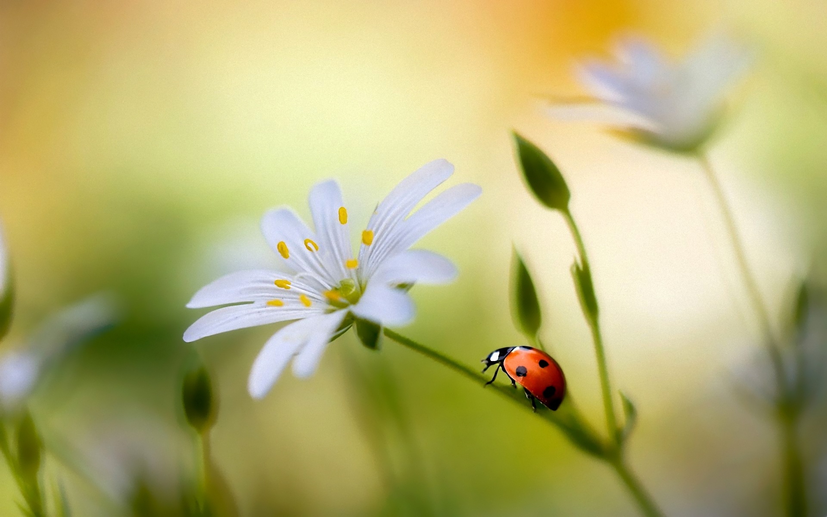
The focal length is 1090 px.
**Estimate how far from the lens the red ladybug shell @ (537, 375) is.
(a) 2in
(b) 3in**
b

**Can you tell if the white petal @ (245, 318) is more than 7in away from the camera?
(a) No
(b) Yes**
a

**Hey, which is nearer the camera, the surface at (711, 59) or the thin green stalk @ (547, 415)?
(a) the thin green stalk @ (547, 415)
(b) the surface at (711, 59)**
a

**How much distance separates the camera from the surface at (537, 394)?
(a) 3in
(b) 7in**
a

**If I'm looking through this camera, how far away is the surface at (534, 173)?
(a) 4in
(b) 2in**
a

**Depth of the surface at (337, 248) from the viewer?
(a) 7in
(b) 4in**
b

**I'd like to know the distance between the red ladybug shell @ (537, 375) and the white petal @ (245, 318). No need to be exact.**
1in.

